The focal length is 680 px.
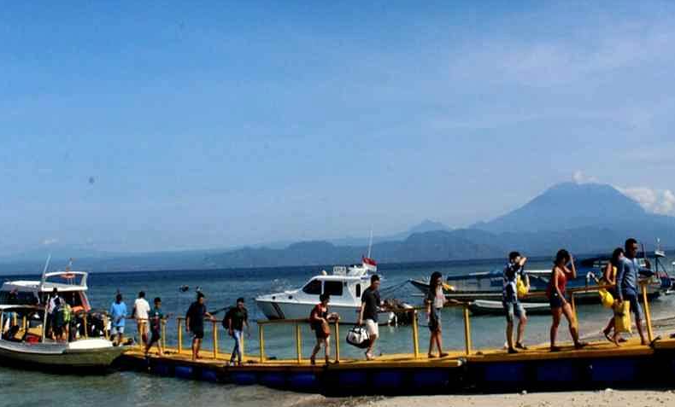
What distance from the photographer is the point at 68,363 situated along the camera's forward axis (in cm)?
2036

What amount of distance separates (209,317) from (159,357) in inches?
85.5

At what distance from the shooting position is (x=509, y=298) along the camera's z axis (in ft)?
42.6

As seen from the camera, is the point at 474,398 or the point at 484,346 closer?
the point at 474,398

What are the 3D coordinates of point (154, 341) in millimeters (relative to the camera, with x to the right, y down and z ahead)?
(-5420, 4096, 20165)

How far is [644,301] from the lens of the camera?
1202 cm

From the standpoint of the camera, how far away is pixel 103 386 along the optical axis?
18.8 m

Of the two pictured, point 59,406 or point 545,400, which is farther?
point 59,406

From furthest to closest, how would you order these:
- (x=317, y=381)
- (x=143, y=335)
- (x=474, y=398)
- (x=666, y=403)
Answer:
1. (x=143, y=335)
2. (x=317, y=381)
3. (x=474, y=398)
4. (x=666, y=403)

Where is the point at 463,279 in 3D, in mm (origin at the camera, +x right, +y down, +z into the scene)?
(8732, 5273, 47190)

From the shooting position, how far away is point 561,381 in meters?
12.5

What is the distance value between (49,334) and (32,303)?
3169 mm

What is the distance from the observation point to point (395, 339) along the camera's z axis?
28252mm

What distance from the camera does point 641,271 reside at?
37828 mm

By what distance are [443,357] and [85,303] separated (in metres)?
16.3

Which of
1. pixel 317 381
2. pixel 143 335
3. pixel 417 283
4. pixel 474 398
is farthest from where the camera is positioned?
pixel 417 283

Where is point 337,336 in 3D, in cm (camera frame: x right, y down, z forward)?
(-1, 293, 1497)

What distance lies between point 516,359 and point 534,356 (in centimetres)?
36

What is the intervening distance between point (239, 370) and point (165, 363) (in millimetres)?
3363

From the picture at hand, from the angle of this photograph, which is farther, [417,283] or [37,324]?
[417,283]

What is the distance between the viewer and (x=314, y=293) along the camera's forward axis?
3453 centimetres

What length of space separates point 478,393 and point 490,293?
29.1 meters

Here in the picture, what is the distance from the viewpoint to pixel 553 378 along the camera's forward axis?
12.6m
